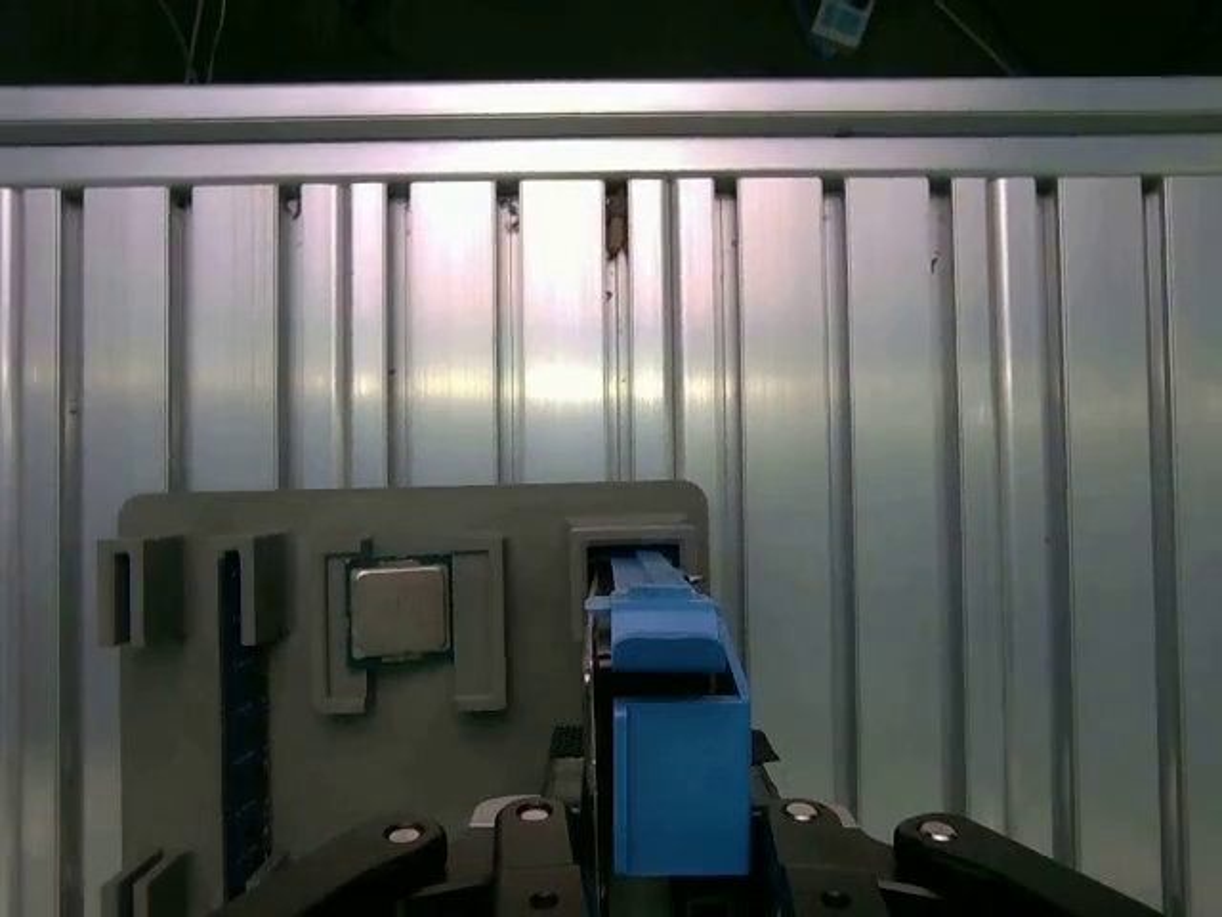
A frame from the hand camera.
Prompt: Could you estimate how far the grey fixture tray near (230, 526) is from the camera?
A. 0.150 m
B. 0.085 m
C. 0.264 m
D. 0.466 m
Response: C

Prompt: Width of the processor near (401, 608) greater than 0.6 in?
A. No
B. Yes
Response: B

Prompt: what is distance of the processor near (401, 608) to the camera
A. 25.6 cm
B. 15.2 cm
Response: A

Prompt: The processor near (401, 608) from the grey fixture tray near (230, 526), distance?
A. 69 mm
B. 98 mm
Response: A

